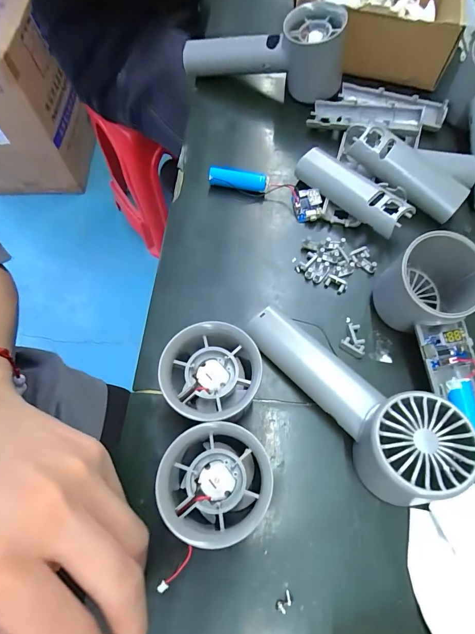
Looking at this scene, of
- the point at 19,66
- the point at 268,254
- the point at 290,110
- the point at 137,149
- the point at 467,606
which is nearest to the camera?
the point at 467,606

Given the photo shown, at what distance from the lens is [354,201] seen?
0.896 feet

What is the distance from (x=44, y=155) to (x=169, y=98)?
714 mm

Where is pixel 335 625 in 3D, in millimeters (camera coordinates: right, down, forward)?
(55, 174, 165)

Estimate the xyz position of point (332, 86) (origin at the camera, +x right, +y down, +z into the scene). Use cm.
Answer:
(10.3, -24.2, 35.9)

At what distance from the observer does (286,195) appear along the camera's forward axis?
0.305 metres

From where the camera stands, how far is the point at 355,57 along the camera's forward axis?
0.354 m

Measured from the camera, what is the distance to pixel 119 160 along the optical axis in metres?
0.977

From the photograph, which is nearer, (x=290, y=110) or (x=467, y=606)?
(x=467, y=606)

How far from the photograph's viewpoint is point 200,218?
0.300 meters

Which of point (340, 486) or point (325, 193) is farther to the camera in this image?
point (325, 193)

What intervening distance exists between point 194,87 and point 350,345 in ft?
1.068

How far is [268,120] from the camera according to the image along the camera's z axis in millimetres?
366

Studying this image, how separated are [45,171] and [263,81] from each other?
1072 mm

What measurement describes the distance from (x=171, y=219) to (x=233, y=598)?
279 millimetres

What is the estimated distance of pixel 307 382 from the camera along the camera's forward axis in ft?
0.686

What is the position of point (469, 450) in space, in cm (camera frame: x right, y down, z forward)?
(11.9, 6.8, 15.2)

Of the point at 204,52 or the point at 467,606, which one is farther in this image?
the point at 204,52

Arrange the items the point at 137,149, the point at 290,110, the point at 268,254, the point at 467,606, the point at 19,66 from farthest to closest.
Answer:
the point at 19,66, the point at 137,149, the point at 290,110, the point at 268,254, the point at 467,606

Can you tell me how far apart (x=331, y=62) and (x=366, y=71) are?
0.067 metres

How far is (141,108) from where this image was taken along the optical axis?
0.688 meters

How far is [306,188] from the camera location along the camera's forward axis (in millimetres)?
298

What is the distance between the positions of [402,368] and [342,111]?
269 millimetres
